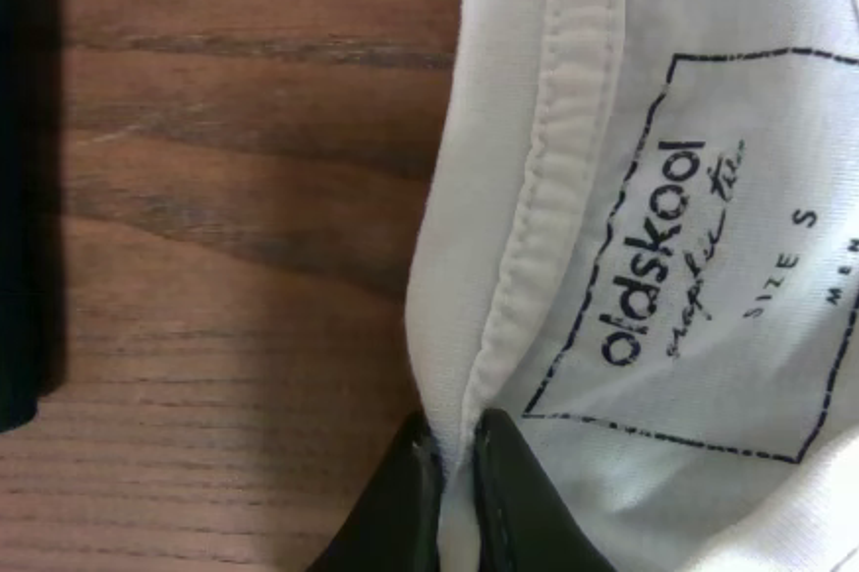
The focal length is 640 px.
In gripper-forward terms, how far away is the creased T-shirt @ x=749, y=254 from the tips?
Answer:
0.8 cm
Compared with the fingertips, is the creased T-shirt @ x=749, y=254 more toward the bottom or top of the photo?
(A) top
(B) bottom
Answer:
A
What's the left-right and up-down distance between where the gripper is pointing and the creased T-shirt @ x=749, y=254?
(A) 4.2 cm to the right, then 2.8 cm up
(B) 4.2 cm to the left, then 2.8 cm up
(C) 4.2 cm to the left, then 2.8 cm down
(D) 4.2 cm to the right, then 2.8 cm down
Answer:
A
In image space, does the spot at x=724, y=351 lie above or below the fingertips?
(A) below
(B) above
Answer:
B
